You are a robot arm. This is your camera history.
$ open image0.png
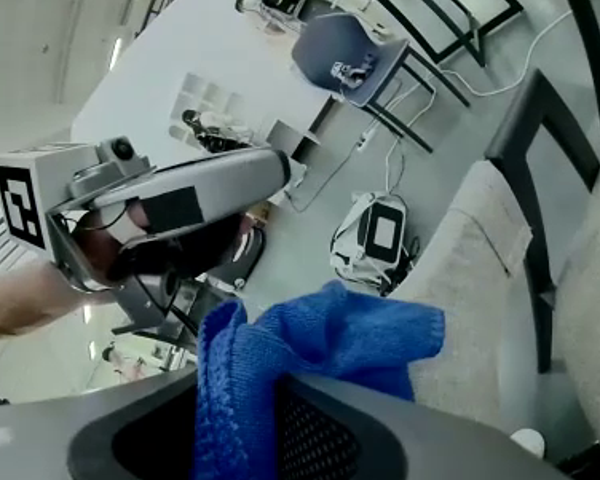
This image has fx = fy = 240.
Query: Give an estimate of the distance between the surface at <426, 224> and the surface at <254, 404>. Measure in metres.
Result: The distance from the surface at <426, 224> to the surface at <254, 404> is 1.09 meters.
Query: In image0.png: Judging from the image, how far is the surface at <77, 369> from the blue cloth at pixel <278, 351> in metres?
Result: Taking depth into account, the surface at <77, 369> and the blue cloth at pixel <278, 351> are 4.67 meters apart.
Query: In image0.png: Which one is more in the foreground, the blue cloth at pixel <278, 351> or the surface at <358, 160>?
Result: Of the blue cloth at pixel <278, 351> and the surface at <358, 160>, the shallower in depth is the blue cloth at pixel <278, 351>.
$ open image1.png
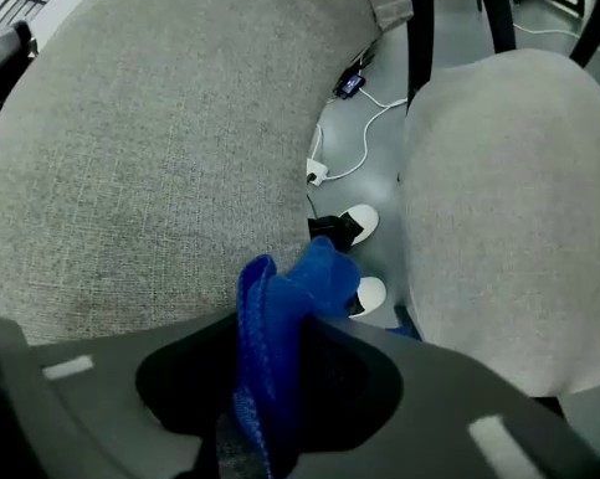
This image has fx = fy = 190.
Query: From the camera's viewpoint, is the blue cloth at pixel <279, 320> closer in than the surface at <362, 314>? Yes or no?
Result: Yes.
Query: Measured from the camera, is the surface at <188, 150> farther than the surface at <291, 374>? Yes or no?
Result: Yes.
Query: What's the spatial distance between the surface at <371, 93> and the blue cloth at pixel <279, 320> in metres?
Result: The estimated distance from the blue cloth at pixel <279, 320> to the surface at <371, 93> is 0.95 meters.
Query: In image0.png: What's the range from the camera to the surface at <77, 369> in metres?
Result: Along the camera's viewing axis, the surface at <77, 369> is 2.50 meters out.
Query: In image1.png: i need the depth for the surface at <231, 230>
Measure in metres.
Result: The estimated depth of the surface at <231, 230> from the camera is 0.13 meters.
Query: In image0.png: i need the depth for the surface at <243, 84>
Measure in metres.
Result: From the lens, the surface at <243, 84> is about 2.73 meters away.
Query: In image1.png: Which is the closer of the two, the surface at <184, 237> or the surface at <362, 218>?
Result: In the comparison between the surface at <184, 237> and the surface at <362, 218>, the closer to the camera is the surface at <184, 237>.
